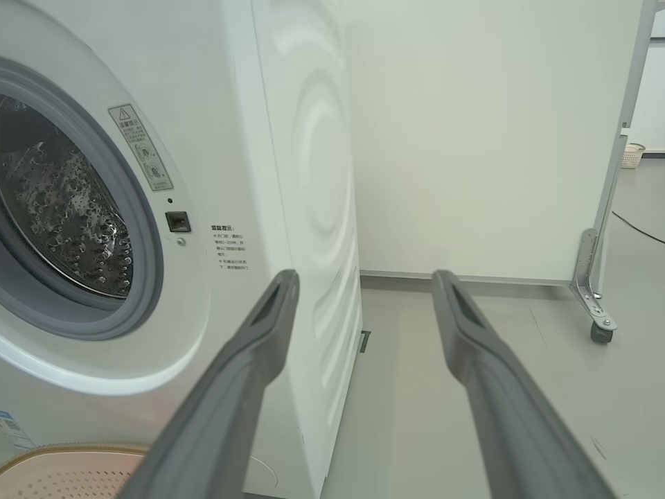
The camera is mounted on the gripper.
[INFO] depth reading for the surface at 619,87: 70 cm
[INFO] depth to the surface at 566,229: 84 cm
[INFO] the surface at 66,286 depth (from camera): 52 cm
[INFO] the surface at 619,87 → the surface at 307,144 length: 74 cm
